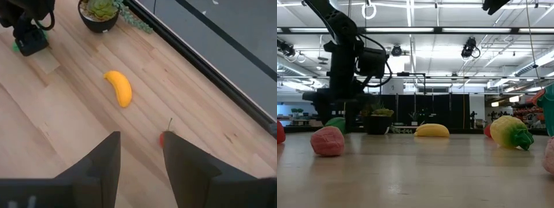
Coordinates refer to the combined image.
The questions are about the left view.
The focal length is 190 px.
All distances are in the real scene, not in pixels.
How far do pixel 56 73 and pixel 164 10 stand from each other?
1.492m

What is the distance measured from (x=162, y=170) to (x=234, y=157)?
0.554ft

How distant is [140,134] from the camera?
42.3 centimetres

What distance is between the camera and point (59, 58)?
0.458 m

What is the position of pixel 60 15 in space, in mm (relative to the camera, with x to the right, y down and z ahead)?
(-215, -244, 500)

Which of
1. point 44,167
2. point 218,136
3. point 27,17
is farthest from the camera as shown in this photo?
point 218,136

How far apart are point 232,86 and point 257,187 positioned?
1.586 ft

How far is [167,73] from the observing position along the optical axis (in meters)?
0.481

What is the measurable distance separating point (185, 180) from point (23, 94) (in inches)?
17.66

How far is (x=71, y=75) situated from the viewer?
44.8 cm

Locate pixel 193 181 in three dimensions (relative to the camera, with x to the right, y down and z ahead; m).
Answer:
(0.021, 0.029, 0.070)

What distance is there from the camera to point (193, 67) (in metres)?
0.496

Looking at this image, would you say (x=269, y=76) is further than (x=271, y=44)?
No

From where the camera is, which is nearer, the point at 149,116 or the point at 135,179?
the point at 135,179

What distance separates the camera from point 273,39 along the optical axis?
5.533ft

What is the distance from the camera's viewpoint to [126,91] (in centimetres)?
42.2

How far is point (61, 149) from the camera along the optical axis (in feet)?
1.282
